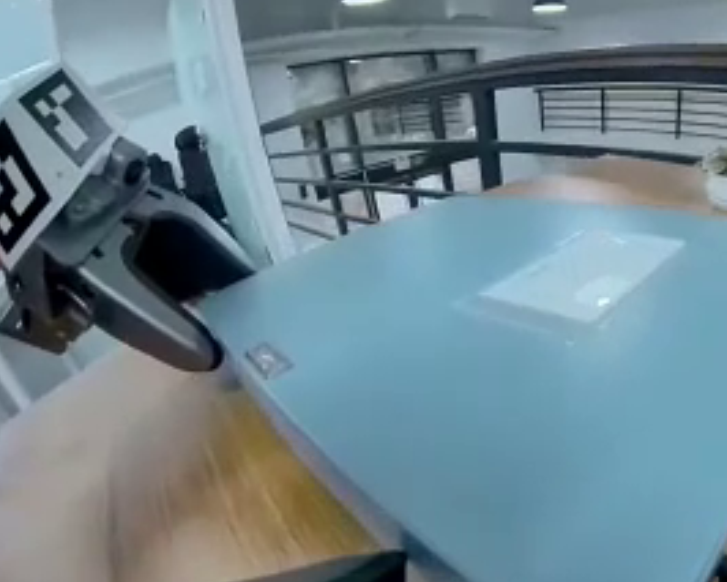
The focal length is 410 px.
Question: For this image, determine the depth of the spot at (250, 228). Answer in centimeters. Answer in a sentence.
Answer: The estimated depth of the spot at (250, 228) from the camera is 333.6 cm.

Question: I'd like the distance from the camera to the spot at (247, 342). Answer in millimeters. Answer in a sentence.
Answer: The range from the camera to the spot at (247, 342) is 230 mm.

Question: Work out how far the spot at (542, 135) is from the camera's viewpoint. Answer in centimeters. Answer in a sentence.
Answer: The spot at (542, 135) lies at roughly 766.1 cm from the camera.

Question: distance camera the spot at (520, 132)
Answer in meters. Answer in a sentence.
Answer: The distance between the lens and the spot at (520, 132) is 7.638 m.

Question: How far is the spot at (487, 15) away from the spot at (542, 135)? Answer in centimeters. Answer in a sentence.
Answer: Measured point to point, the spot at (487, 15) and the spot at (542, 135) are 352.2 cm apart.

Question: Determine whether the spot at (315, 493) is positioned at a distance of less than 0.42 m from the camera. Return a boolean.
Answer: True

